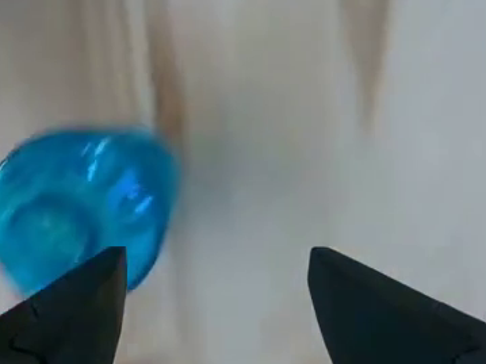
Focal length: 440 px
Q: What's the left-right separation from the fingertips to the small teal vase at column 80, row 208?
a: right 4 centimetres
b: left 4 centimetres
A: b
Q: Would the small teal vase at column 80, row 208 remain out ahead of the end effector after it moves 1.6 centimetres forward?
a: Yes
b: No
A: a
